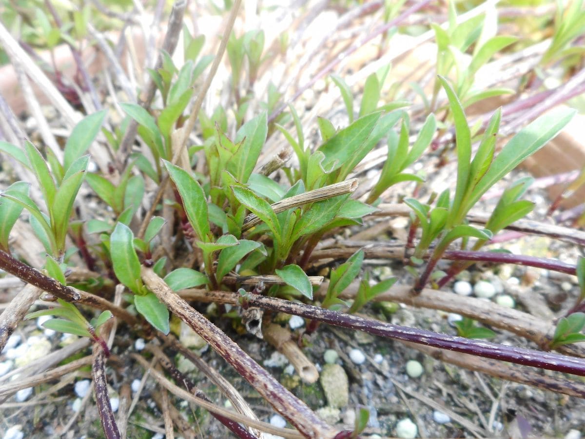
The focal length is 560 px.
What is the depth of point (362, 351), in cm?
21.1
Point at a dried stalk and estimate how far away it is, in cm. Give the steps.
Position in the image: (242, 362)
Endpoints: (141, 270), (333, 435)
Size in pixels = √((333 − 141)² + (435 − 270)²) = 253 px
Real size ≈ 6.9 cm
Depth = focal length × real size / size in pixels = 560 × 6.9 / 253 = 15.3 cm
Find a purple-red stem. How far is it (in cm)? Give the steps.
Position in the image: (103, 395)
Endpoints: (94, 348), (111, 438)
Size in pixels = √((111 − 94)² + (438 − 348)²) = 92 px
Real size ≈ 2.7 cm
Depth = focal length × real size / size in pixels = 560 × 2.7 / 92 = 16.4 cm
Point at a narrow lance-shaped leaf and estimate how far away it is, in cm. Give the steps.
Position in the image: (461, 149)
Endpoints: (444, 78), (453, 225)
Size in pixels = √((453 − 444)² + (225 − 78)²) = 147 px
Real size ≈ 4.5 cm
Depth = focal length × real size / size in pixels = 560 × 4.5 / 147 = 17.1 cm
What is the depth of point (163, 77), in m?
0.21
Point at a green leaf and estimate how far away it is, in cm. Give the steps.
Position in the image: (521, 149)
Endpoints: (461, 206), (565, 108)
Size in pixels = √((565 − 461)² + (206 − 108)²) = 143 px
Real size ≈ 4.4 cm
Depth = focal length × real size / size in pixels = 560 × 4.4 / 143 = 17.2 cm
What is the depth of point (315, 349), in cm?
21.0
